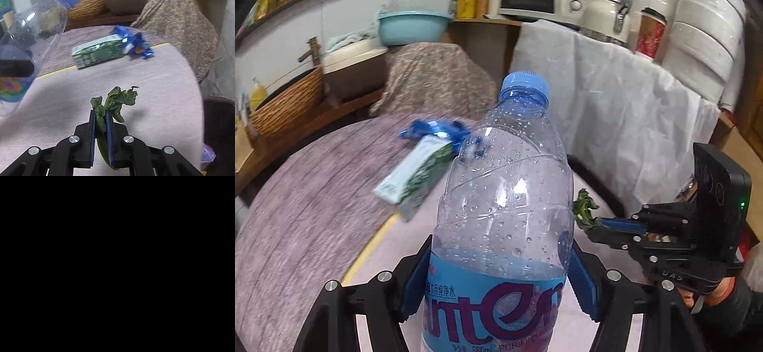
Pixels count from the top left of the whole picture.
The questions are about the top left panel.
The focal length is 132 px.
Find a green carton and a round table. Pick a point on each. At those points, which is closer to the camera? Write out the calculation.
Green carton: pixel (98, 53), depth ≈ 29.8 cm
Round table: pixel (57, 113), depth ≈ 22.5 cm
Compare the depths: 22.5 < 29.8
Answer: round table
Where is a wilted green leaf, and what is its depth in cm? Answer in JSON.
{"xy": [115, 99], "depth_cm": 13.0}
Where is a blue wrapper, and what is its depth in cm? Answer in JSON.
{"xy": [136, 43], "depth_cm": 26.7}
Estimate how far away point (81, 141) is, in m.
0.08
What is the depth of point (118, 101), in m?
0.13
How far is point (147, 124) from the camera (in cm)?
17.1
